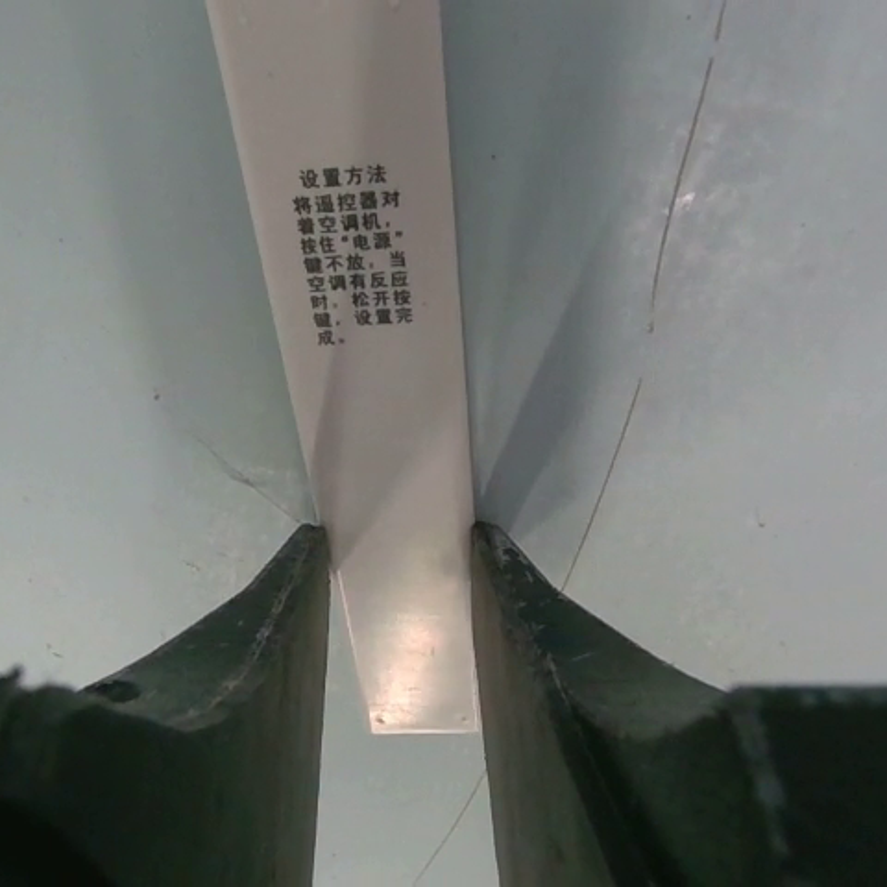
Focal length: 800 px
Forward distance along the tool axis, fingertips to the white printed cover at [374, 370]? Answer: 7 millimeters
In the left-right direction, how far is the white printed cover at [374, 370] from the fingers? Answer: 4 millimeters to the left
